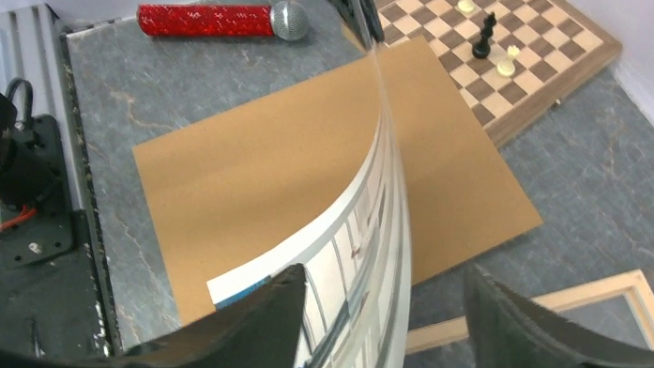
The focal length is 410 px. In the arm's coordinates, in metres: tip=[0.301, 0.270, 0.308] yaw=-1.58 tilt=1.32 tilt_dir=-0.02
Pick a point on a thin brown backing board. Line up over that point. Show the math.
Thin brown backing board: at (243, 174)
Going straight down, the gripper lands at: (373, 360)
Error right in the picture: about -0.161 m
Error up in the picture: about 0.213 m
Picture right, in the arm's axes = (cos(yaw), sin(yaw)) = (cos(-1.58), sin(-1.58)) = (-0.009, -1.000)
Picture up, in the arm's axes = (-sin(yaw), cos(yaw)) = (1.000, -0.009)
Move = error right * picture right + error up * picture up = -0.161 * (-0.009, -1.000) + 0.213 * (1.000, -0.009) = (0.214, 0.159) m
Target = tip + move = (0.301, 0.270) + (0.214, 0.159) = (0.515, 0.429) m
Length of the move = sqrt(0.214^2 + 0.159^2) = 0.267 m
Lined up before moving (within 0.02 m)? 0.267 >= 0.02, so no
